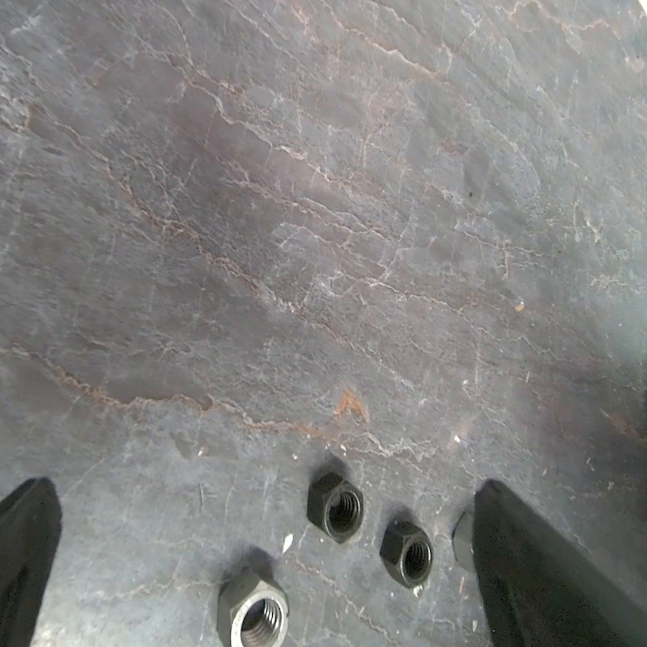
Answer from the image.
**Down or up: in the picture, where is the silver nut located at 250,599 compared with the black nut located at 336,500?
(A) down
(B) up**
A

**Is the black nut located at 336,500 more than 1.2 cm wide from edge to edge?
(A) No
(B) Yes**
B

